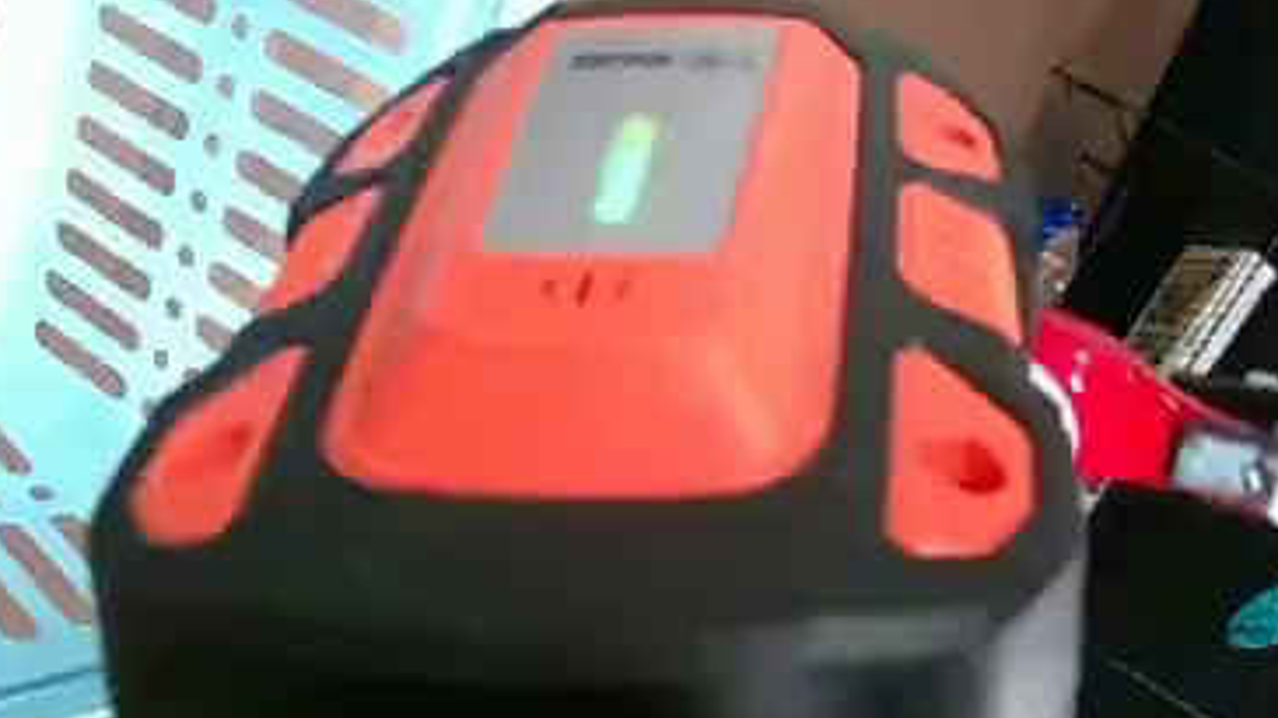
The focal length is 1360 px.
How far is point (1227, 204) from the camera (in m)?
1.240
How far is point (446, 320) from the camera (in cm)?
8.7
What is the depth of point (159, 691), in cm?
7.5
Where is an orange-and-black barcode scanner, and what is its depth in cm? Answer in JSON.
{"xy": [589, 579], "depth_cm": 7.2}
